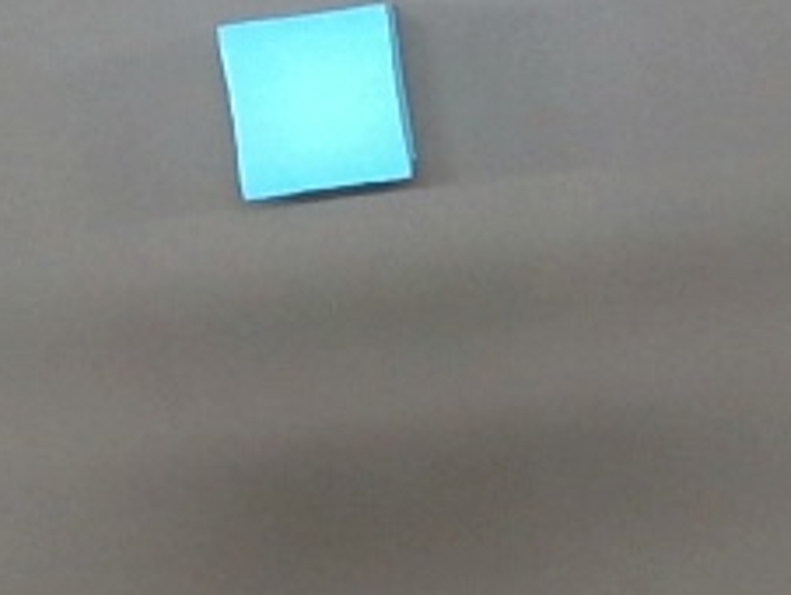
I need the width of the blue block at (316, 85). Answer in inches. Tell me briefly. The blue block at (316, 85) is roughly 2.4 inches across.
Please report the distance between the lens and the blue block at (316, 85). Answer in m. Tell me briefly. Relative to the camera, the blue block at (316, 85) sits at a depth of 0.463 metres.
